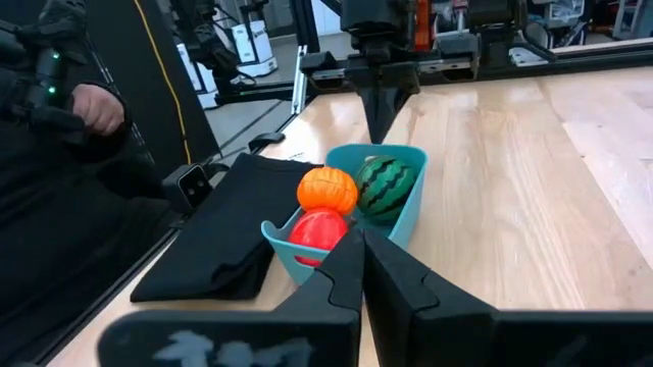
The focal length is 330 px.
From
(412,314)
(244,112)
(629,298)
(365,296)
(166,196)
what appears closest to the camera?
(412,314)

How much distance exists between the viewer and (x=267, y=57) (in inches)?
154.08

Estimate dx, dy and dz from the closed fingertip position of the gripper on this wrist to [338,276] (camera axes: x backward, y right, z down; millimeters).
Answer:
(39, -8, 1)

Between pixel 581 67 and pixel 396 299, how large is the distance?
683mm

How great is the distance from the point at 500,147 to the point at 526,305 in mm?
231

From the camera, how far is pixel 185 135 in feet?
8.050

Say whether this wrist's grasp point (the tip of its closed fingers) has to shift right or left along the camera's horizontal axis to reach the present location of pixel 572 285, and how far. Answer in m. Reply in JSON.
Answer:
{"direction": "right", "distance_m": 0.161}

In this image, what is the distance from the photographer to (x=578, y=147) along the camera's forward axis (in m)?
0.370

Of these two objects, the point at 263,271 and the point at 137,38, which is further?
the point at 137,38

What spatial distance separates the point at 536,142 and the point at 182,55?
2510 mm

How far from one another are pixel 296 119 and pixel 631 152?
479mm

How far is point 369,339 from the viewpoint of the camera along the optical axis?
0.222m

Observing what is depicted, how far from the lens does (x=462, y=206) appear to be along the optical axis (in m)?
0.321

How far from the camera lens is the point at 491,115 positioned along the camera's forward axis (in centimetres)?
47.8

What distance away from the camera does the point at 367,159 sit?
0.320 m

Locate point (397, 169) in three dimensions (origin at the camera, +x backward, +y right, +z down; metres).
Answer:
(-0.289, 0.061, -0.014)

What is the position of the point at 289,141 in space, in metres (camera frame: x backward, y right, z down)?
(-0.539, -0.062, -0.073)

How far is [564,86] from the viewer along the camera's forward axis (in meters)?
0.521

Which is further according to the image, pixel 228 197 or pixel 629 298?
pixel 228 197

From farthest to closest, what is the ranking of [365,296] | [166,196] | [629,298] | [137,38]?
[137,38], [166,196], [629,298], [365,296]

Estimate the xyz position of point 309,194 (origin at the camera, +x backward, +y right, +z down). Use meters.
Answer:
(-0.267, -0.014, 0.007)

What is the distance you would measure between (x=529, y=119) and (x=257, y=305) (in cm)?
42.0

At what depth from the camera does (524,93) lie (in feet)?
1.730

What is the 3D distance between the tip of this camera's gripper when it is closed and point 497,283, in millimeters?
182

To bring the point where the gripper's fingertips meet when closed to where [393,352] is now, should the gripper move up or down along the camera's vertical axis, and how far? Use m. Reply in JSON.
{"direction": "down", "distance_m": 0.017}

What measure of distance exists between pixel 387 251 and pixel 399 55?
0.297 meters

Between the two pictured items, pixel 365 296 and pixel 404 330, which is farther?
pixel 365 296
